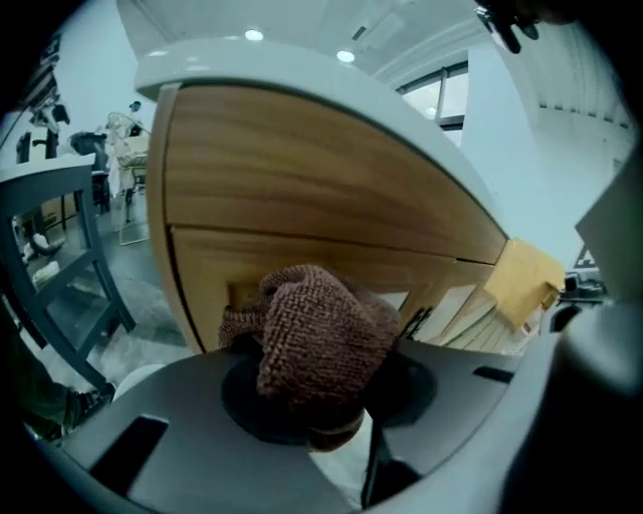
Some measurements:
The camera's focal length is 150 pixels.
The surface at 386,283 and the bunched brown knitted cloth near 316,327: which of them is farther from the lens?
the surface at 386,283
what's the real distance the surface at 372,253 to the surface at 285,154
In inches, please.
3.3 in
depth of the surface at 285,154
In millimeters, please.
60 mm
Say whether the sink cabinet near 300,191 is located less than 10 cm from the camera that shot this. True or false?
true
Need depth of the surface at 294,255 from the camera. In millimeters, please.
89 mm
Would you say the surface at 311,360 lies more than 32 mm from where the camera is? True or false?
true
